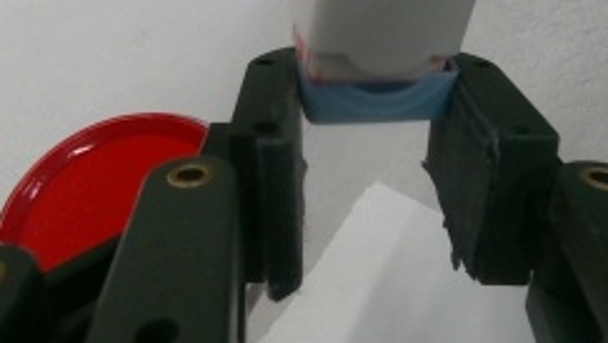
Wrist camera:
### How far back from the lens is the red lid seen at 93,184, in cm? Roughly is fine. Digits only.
17

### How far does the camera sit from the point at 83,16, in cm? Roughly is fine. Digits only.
24

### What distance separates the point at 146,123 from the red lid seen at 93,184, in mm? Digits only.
25

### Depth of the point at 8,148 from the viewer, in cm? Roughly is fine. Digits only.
20

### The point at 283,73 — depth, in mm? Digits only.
95

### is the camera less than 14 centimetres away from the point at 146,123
nope

